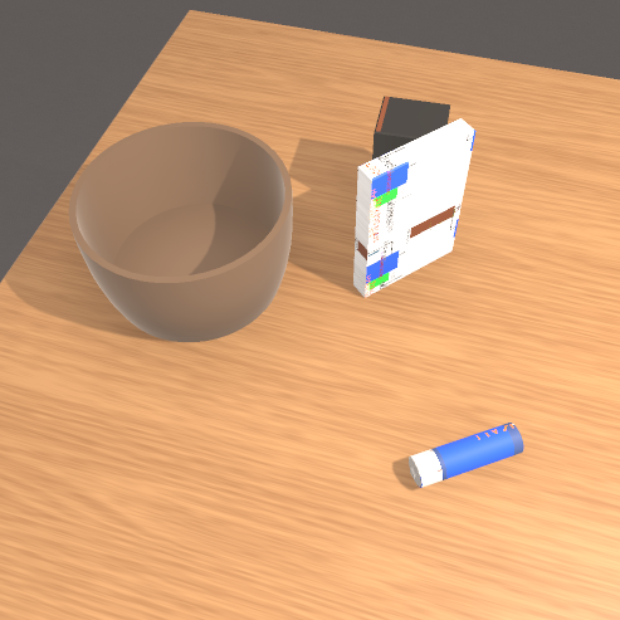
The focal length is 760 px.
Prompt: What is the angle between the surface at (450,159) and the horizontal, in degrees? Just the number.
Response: 90

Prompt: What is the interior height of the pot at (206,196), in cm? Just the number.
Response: 5.3

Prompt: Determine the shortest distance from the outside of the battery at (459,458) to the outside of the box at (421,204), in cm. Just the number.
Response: 9.4

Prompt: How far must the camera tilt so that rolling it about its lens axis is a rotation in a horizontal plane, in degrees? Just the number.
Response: 36

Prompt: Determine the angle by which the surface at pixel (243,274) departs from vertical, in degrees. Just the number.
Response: 1

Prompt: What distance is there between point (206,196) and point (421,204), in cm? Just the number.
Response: 13.1

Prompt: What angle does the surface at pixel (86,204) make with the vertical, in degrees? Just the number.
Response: 1

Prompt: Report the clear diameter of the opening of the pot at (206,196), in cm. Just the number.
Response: 10.1

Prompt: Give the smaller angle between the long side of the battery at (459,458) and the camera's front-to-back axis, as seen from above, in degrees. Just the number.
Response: 73

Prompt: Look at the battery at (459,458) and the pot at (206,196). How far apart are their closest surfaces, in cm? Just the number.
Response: 10.5

